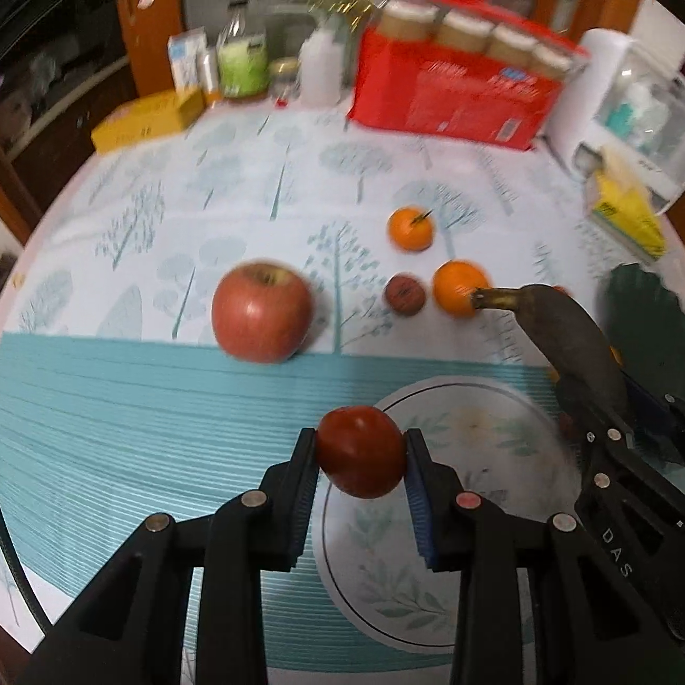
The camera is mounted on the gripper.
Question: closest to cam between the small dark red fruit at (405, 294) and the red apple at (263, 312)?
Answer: red apple

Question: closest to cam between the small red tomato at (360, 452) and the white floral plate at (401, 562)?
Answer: small red tomato

